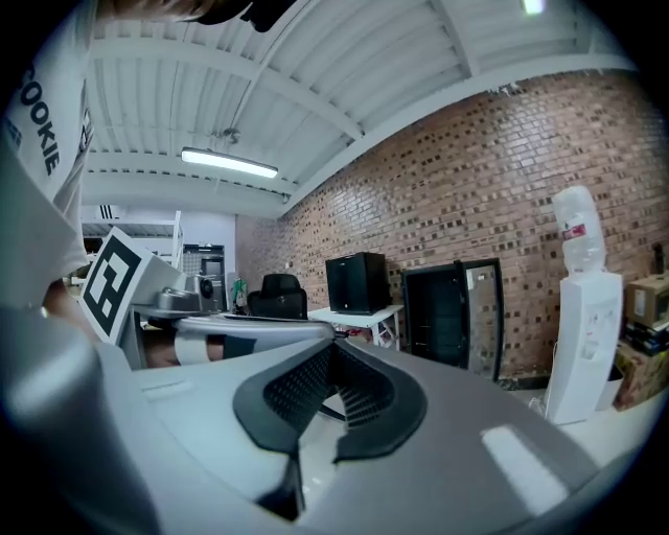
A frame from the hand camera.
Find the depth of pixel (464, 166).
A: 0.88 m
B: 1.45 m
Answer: A: 0.88 m
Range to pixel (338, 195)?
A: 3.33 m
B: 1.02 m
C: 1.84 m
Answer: C: 1.84 m
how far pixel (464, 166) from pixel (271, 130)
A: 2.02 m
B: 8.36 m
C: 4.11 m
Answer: A: 2.02 m
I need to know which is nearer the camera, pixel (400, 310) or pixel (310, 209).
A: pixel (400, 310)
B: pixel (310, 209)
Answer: A: pixel (400, 310)
